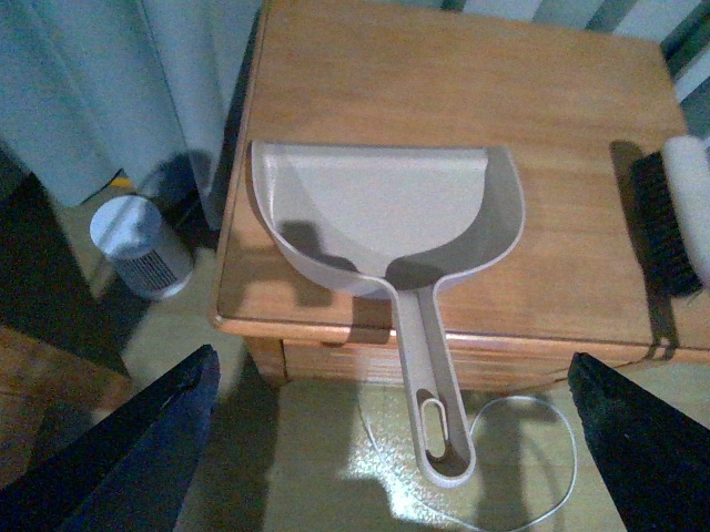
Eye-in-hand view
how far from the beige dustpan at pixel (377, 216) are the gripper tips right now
Approximately 301 millimetres.
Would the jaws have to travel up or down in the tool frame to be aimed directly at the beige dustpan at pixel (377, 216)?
Down.
